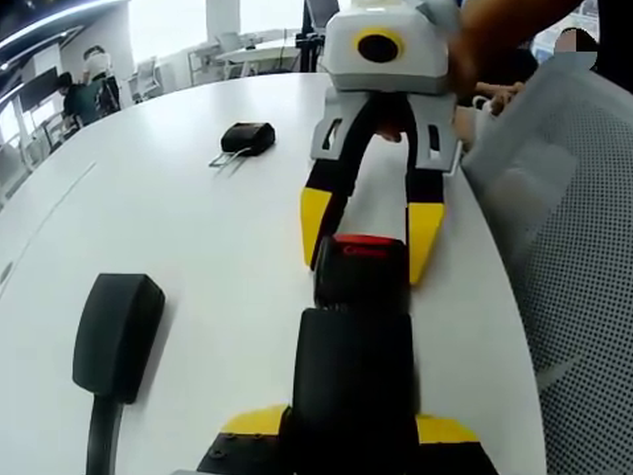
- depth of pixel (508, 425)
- 9.6 cm
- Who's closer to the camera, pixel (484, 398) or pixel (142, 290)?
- Pixel (484, 398)
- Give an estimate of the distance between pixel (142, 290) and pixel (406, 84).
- 20.5 cm
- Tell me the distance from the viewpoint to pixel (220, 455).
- 6.3 cm
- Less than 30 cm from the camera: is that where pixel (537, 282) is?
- Yep
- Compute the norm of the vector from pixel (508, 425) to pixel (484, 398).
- 2.2 cm
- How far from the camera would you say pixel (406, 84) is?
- 15.9 cm
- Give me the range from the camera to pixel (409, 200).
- 15.9 cm
